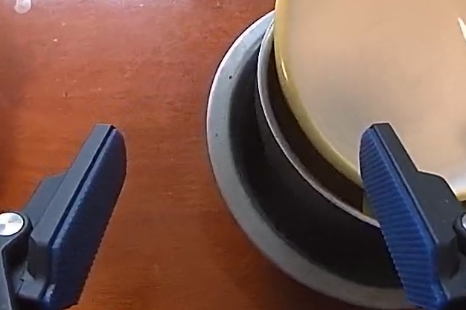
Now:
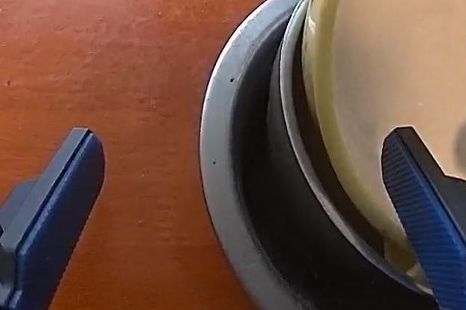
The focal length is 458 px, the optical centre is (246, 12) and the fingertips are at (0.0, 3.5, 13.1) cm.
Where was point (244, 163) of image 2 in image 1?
[244, 146]
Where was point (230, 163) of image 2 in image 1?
[230, 146]
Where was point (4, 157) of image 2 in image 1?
[66, 149]
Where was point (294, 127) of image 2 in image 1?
[272, 119]
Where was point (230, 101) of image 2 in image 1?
[228, 94]
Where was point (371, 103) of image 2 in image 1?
[339, 101]
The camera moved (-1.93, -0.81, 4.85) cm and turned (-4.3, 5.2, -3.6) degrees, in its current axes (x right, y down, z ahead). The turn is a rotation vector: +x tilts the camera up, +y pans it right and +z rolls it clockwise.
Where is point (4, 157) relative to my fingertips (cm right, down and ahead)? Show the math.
Same point in image 1: (66, 149)
Lens distortion: too large to triangulate
Estimated depth ≈ 14.0 cm
Right of the camera ≈ -8.6 cm
Down from the camera ≈ 5.1 cm
From the fingertips = (right, down, depth) - fingertips = (-8.6, 5.1, 14.0) - (0.0, 3.5, 13.1) = (-8.6, 1.6, 0.9) cm
Between the fingers? no
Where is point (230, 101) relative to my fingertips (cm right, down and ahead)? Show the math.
Same point in image 1: (228, 94)
Lens distortion: small
Corrected for the turn = (228, 94) rotated by (4.3, -5.2, 3.6) degrees = (182, 57)
Shift in x = 182 - 230 = -48 px
Pixels from centre = 182 - 246 = -64 px
Depth = (focal length · move right - pixels from centre · move ahead) / shift = (458 · (-1.93) - (-64) · 4.85) / (-48) = (-883.94 - (-310.4)) / (-48) = -573.54 / (-48) = 11.9 cm
Right of the camera = (x - centre x) · depth / focal length = (230 - 246) · 11.9 / 458 = -0.4 cm
Down from the camera = (y - centre y) · depth / focal length = (101 - 12) · 11.9 / 458 = 2.3 cm
From the fingertips = (right, down, depth) - fingertips = (-0.4, 2.3, 11.9) - (0.0, 3.5, 13.1) = (-0.4, -1.2, -1.2) cm
Between the fingers? maybe
